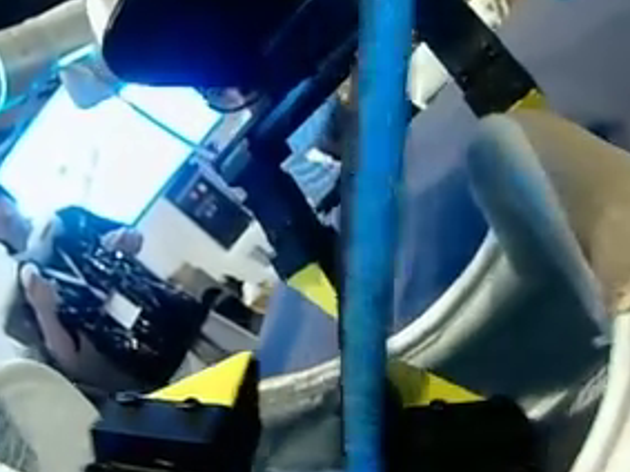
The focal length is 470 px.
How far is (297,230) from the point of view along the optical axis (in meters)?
0.195

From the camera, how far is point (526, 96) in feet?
0.418

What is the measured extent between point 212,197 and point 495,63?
4735mm

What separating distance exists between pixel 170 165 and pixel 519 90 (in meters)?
1.825

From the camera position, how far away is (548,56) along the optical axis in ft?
1.388

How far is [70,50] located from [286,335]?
48.0 cm

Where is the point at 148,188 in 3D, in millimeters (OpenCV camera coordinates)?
(-677, -184, 1811)

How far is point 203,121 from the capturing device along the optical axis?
1.852m

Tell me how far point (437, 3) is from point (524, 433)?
12.8 cm

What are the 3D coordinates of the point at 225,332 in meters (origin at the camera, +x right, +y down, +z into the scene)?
(-0.302, 0.335, 1.564)

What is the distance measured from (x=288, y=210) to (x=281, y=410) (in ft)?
0.299

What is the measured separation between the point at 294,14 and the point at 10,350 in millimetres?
3283

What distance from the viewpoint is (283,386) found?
0.129 meters

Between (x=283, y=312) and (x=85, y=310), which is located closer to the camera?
(x=283, y=312)

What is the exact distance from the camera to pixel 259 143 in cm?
19.5

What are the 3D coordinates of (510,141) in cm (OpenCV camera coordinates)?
(4.0, -1.9, 8.9)

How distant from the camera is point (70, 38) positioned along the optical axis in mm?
537

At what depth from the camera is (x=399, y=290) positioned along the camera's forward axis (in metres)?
0.389

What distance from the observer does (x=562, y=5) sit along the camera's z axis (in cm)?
48.0

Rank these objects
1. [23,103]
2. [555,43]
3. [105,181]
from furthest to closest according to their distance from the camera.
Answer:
1. [105,181]
2. [23,103]
3. [555,43]

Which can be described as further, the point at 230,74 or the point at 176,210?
the point at 176,210

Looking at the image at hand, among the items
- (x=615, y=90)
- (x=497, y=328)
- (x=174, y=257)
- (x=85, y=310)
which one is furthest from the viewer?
(x=174, y=257)

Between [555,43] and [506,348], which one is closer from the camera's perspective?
[506,348]
